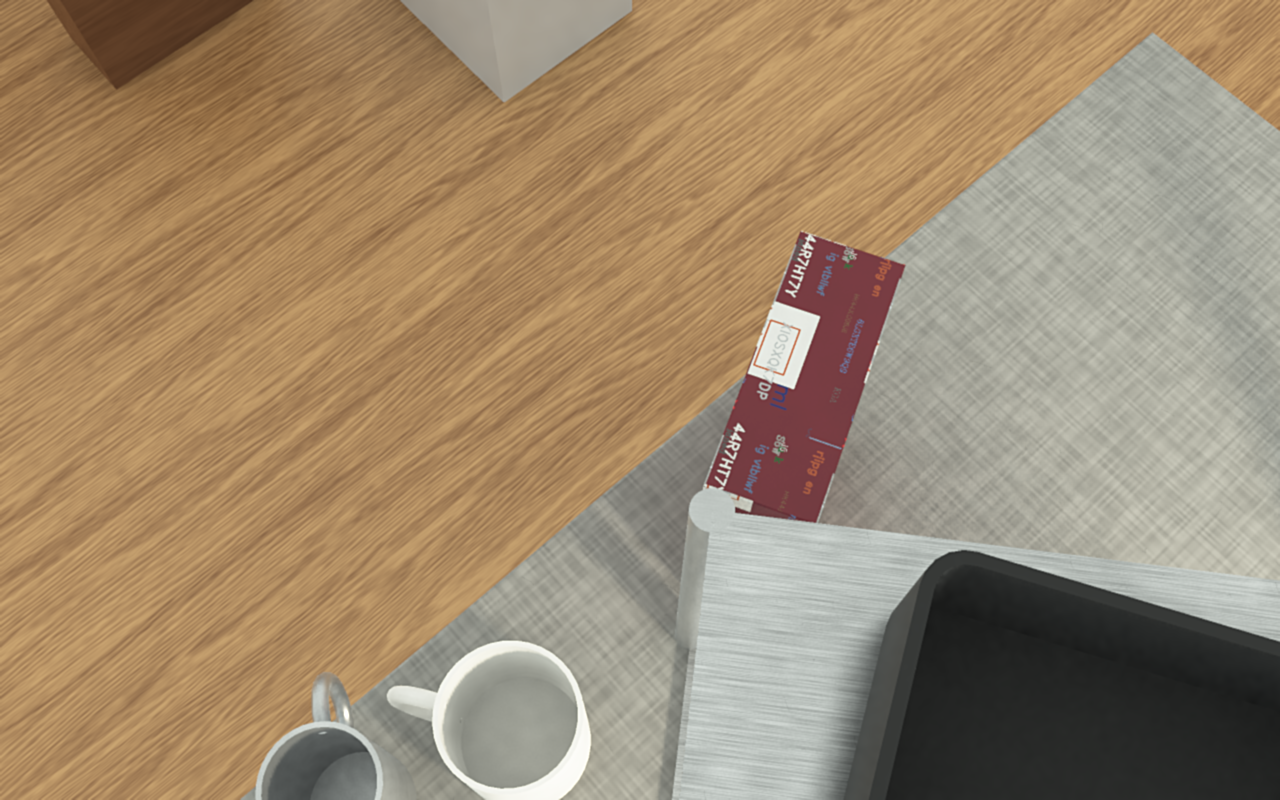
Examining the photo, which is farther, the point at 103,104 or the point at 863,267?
the point at 103,104

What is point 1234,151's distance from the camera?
3.190ft

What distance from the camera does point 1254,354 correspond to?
35.71 inches

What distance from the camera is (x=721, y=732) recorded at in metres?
0.55

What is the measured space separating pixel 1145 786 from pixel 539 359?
1.33m

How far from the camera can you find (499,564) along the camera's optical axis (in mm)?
1684

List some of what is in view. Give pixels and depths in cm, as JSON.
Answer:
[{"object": "mug", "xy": [507, 722], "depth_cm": 80.5}]

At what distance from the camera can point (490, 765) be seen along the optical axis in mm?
795

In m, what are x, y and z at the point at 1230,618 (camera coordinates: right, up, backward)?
(0.262, -0.097, -0.564)

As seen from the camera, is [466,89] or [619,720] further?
[466,89]

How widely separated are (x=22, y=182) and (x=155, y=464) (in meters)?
0.52

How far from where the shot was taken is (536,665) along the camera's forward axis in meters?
0.77

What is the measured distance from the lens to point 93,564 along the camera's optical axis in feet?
5.53

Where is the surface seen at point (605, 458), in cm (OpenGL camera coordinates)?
(-4.7, -8.0, -174.1)

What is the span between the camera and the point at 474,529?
1.70 metres

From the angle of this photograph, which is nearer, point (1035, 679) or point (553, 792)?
point (1035, 679)

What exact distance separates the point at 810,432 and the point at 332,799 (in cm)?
38.6

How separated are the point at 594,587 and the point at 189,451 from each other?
1078 mm
